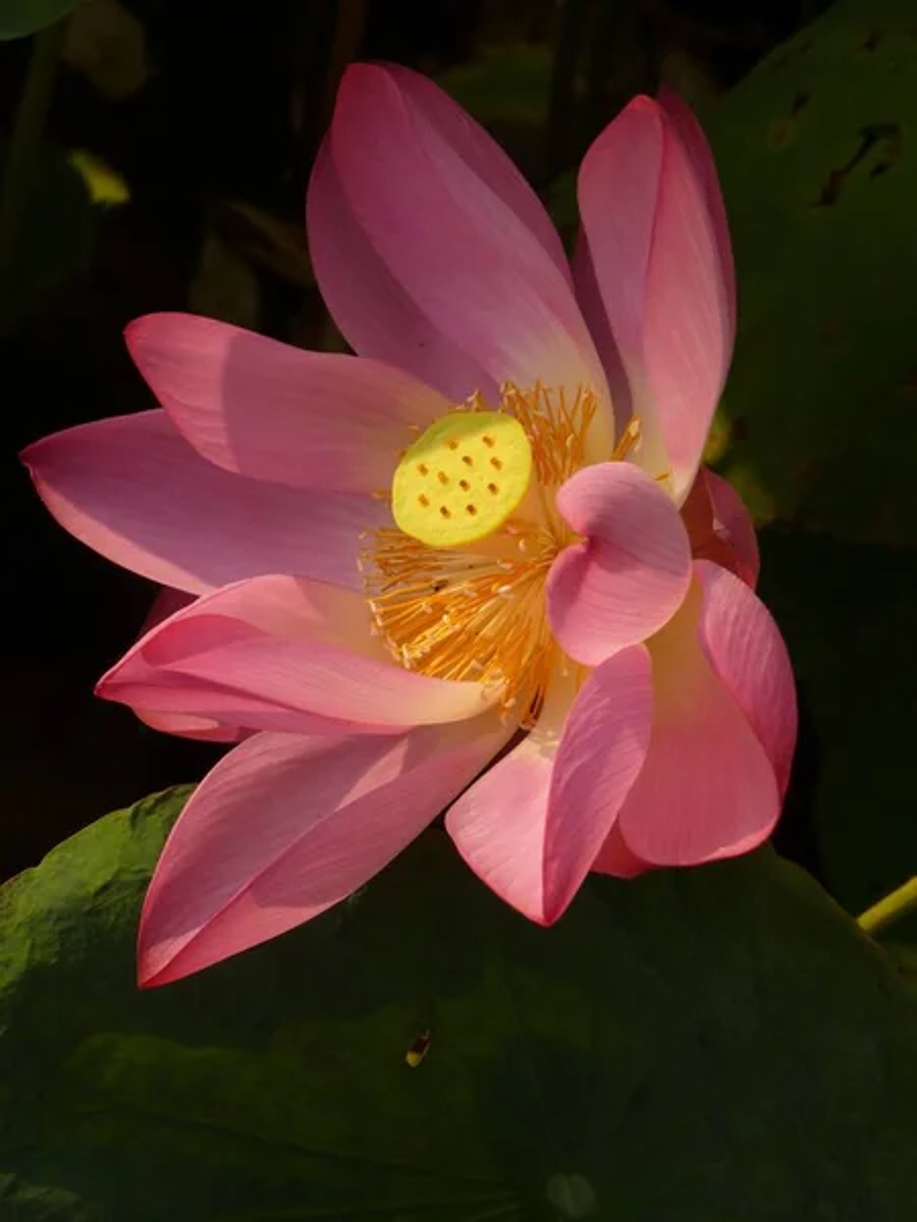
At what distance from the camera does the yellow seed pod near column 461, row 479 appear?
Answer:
Around 20.1 in.
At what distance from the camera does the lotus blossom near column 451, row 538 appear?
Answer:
Around 20.3 in.
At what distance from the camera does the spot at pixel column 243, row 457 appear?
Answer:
Around 20.5 in.
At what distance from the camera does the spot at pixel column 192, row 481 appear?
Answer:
Around 20.9 in.
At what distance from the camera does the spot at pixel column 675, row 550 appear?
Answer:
Around 18.0 in.
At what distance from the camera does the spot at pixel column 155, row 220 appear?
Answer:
Around 28.5 in.
